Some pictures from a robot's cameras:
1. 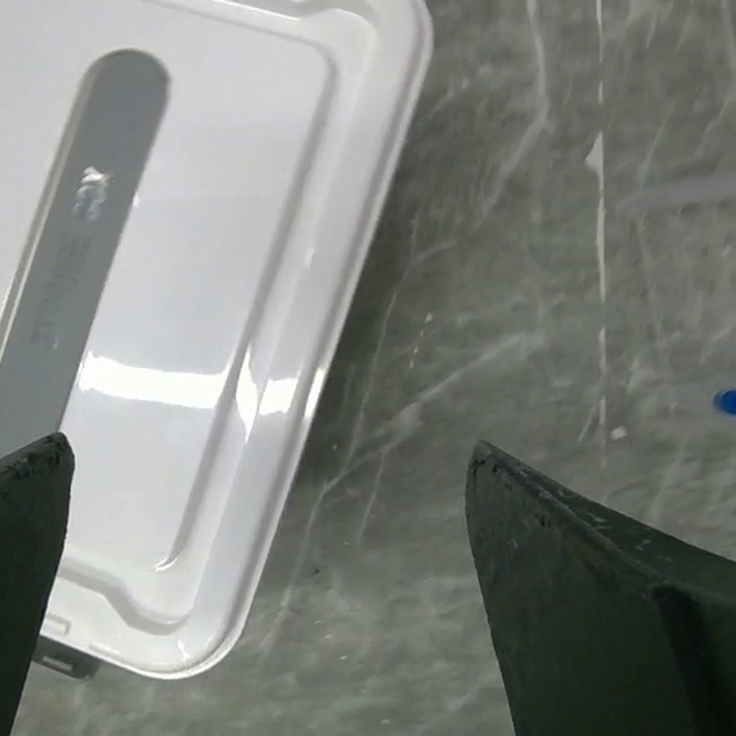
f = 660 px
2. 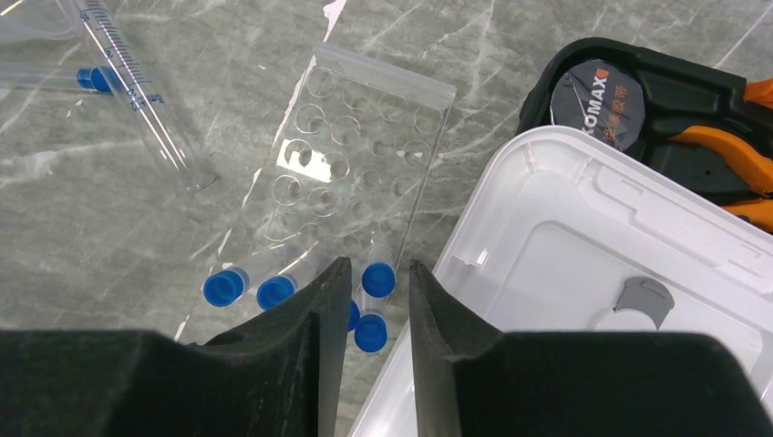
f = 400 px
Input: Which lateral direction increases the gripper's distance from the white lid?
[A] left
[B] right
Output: [A] left
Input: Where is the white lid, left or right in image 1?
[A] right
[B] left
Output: [B] left
